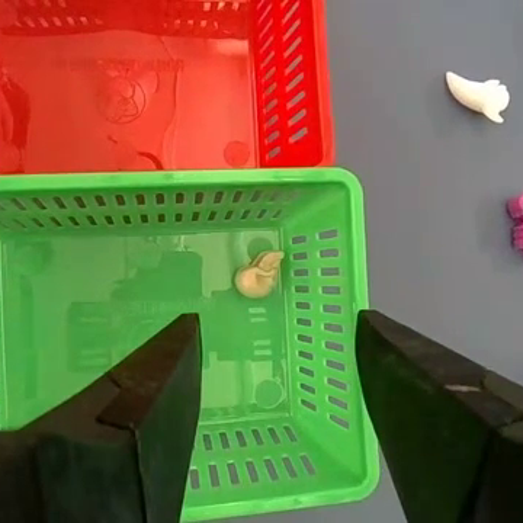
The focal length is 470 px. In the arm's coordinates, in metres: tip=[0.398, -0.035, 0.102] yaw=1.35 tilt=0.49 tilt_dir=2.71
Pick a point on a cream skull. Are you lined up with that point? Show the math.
Cream skull: pixel (257, 273)
Where the gripper would land: (228, 331)
Gap right in the image ≈ 0.011 m
Gap up in the image ≈ 0.024 m
Image right, in the arm's axes = (cos(yaw), sin(yaw)) = (cos(1.35), sin(1.35)) = (0.219, 0.976)
Image up, in the arm's axes = (-sin(yaw), cos(yaw)) = (-0.976, 0.219)
Move = gap right * image right + gap up * image up = 0.011 * (0.219, 0.976) + 0.024 * (-0.976, 0.219) = (-0.021, 0.016) m
Target = tip + move = (0.398, -0.035) + (-0.021, 0.016) = (0.377, -0.019) m
Length of the move = sqrt((-0.021)^2 + 0.016^2) = 0.026 m
Lined up (within 0.02 m)? 0.026 >= 0.02, so no
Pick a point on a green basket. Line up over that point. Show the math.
Green basket: pixel (125, 334)
Where the gripper would land: (228, 331)
Gap right in the image ≈ -0.045 m
Gap up in the image ≈ -0.002 m
Image right, in the arm's axes = (cos(yaw), sin(yaw)) = (cos(1.35), sin(1.35)) = (0.219, 0.976)
Image up, in the arm's axes = (-sin(yaw), cos(yaw)) = (-0.976, 0.219)
Move = gap right * image right + gap up * image up = -0.045 * (0.219, 0.976) + (-0.002) * (-0.976, 0.219) = (-0.008, -0.044) m
Target = tip + move = (0.398, -0.035) + (-0.008, -0.044) = (0.390, -0.079) m
Length of the move = sqrt((-0.008)^2 + (-0.044)^2) = 0.045 m
Lined up before moving (within 0.02 m)? 0.045 >= 0.02, so no
